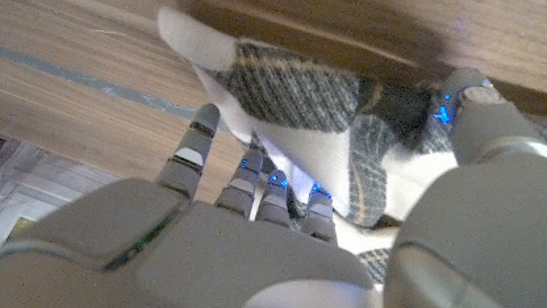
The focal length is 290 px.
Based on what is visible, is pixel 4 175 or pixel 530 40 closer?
pixel 530 40

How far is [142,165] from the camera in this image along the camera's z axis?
0.425 metres

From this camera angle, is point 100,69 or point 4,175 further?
point 4,175

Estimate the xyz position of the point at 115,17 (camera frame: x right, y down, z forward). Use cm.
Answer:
(-9.8, -7.9, 19.6)

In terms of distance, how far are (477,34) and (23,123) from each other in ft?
1.818

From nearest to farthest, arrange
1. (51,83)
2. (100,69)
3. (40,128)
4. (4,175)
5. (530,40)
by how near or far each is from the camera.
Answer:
1. (530,40)
2. (100,69)
3. (51,83)
4. (40,128)
5. (4,175)

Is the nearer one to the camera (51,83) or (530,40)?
(530,40)

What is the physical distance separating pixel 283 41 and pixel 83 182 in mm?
503

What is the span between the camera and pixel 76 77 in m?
0.285

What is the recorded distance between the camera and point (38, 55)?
27.7 centimetres

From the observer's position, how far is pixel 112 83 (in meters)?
0.271

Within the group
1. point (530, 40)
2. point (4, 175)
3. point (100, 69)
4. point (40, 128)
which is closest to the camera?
point (530, 40)

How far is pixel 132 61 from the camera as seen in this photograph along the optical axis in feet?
0.751

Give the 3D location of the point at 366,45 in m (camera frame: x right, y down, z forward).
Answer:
(0.047, -0.051, 0.143)

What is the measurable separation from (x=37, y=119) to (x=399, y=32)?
1.523 feet

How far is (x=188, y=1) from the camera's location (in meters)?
0.162

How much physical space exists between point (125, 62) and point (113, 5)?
53 mm

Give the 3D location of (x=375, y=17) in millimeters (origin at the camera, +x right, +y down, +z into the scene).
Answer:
(47, -58, 130)

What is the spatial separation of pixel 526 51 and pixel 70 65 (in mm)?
323

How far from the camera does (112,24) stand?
0.202m

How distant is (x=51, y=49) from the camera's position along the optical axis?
10.23 inches

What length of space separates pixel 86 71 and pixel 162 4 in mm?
141

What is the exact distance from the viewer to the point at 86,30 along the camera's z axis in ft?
0.726
